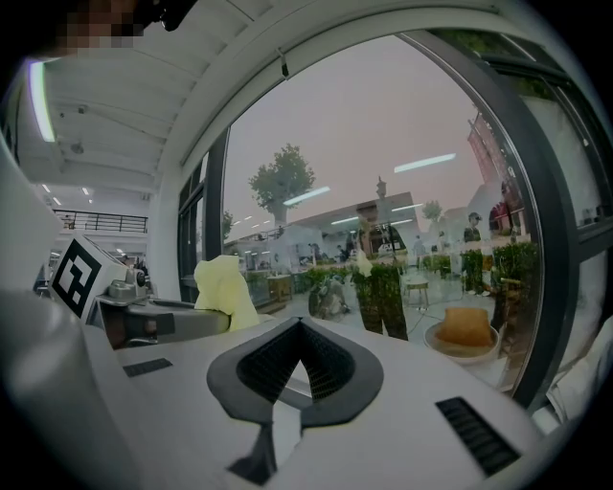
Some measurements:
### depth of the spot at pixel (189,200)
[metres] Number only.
1.30

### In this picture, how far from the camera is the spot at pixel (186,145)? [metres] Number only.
1.30

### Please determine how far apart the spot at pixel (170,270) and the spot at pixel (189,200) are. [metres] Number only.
1.07

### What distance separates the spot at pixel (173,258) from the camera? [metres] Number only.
1.61

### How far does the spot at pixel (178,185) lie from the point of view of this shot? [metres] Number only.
1.71

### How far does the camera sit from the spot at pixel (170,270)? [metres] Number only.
1.56

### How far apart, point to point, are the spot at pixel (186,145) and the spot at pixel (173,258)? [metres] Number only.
1.51

